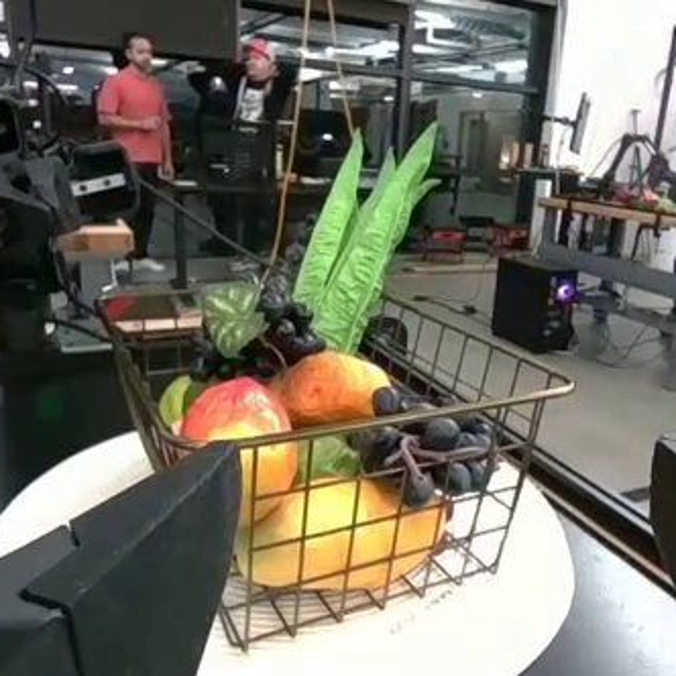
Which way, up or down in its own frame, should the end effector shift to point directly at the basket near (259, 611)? down
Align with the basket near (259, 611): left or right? left
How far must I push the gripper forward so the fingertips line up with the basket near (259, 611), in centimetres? 18.4
